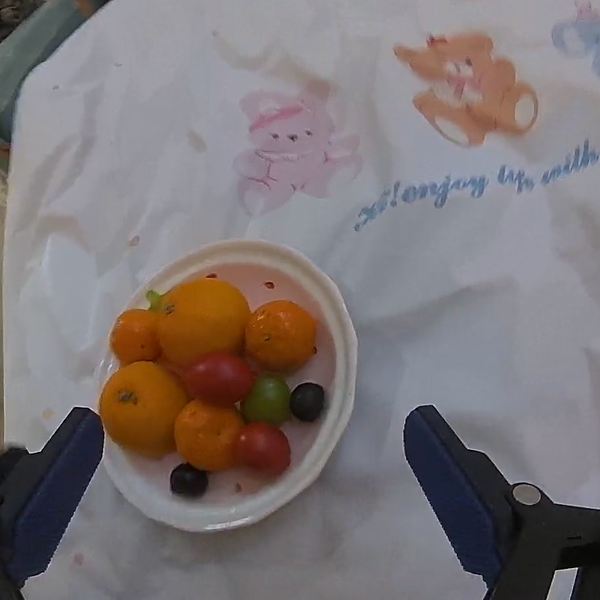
<question>Picture-wise, does getting the plate located at <263, 269> to the small red fruit located at <263, 449> require moving it down or up?</question>
<answer>down</answer>
<question>Compared with 6 cm, is the small red fruit located at <263, 449> wider?</question>
<answer>no</answer>
